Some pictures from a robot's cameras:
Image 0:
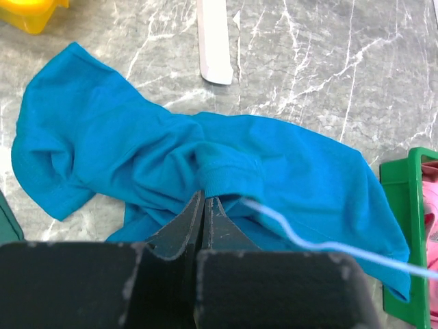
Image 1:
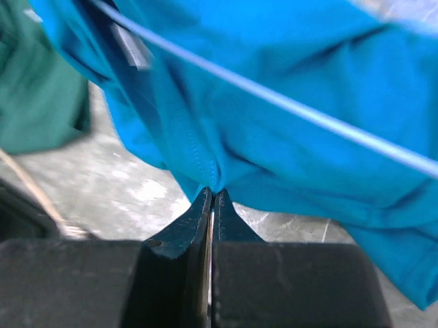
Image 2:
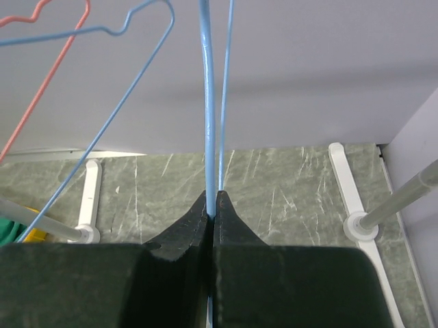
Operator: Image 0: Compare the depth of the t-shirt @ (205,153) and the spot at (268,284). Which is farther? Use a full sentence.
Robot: Between the spot at (268,284) and the t-shirt @ (205,153), the one that lies farther from the camera is the t-shirt @ (205,153).
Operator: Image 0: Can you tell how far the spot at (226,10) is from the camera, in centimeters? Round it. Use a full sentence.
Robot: The spot at (226,10) appears at a camera distance of 33 cm.
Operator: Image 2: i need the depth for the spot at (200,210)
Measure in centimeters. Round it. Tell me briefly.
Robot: The spot at (200,210) is at a depth of 11 cm.
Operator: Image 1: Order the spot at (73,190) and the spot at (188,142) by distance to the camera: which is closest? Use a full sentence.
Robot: Comparing the spot at (73,190) and the spot at (188,142), the smaller distance from the camera belongs to the spot at (188,142).
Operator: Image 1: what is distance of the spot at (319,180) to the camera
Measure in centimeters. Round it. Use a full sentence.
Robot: From the lens, the spot at (319,180) is about 16 cm away.
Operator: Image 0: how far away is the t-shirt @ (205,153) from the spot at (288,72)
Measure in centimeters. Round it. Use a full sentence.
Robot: The segment joining the spot at (288,72) and the t-shirt @ (205,153) has a length of 23 cm.
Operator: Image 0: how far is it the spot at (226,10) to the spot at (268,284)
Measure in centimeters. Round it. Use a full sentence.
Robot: The segment joining the spot at (226,10) and the spot at (268,284) has a length of 37 cm.
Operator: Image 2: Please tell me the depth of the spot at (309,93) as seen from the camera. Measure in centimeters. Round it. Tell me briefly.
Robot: The camera depth at the spot at (309,93) is 48 cm.
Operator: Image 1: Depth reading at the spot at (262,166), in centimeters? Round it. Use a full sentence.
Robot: The spot at (262,166) lies at roughly 17 cm from the camera.
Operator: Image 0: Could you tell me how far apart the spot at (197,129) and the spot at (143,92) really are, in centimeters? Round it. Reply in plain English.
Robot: Straight-line distance, the spot at (197,129) to the spot at (143,92): 8 cm.
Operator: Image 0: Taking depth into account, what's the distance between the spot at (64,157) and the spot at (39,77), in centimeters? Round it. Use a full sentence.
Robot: The direct distance between the spot at (64,157) and the spot at (39,77) works out to 7 cm.
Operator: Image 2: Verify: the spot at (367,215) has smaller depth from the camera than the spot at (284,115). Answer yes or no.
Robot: yes
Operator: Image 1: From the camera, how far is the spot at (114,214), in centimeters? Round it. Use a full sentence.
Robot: Relative to the camera, the spot at (114,214) sits at a depth of 26 cm.
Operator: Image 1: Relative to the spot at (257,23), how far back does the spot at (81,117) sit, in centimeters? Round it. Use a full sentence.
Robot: Subtracting the depth of the spot at (257,23) from that of the spot at (81,117) gives 11 cm.
